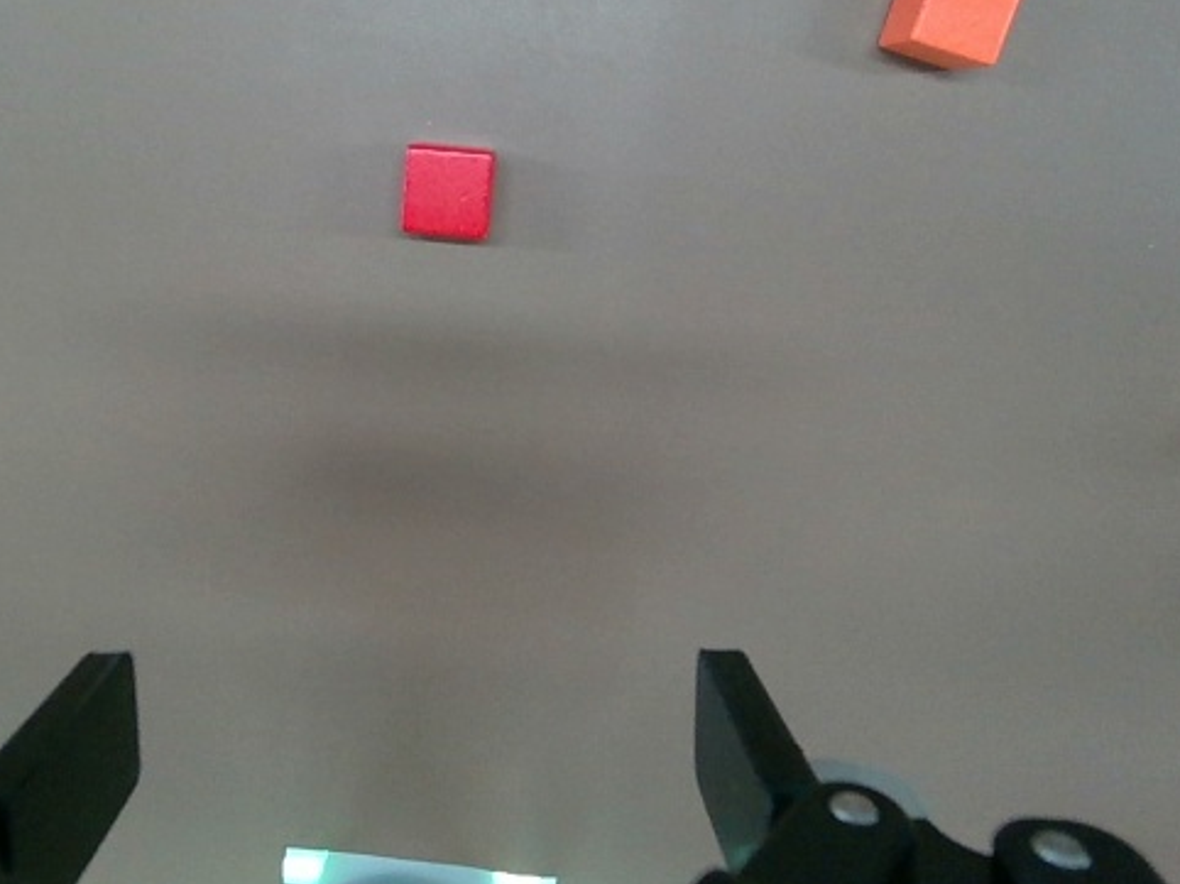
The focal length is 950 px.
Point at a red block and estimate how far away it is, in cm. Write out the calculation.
Pixel: (446, 204)
Endpoints: (443, 237), (451, 147)
Size in pixels = √((451 − 443)² + (237 − 147)²) = 90 px
True size ≈ 5.1 cm
Depth = focal length × true size / size in pixels = 950 × 5.1 / 90 = 53.8 cm
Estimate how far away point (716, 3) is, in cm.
54.3
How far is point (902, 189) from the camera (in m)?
0.564
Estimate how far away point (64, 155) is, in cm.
57.0
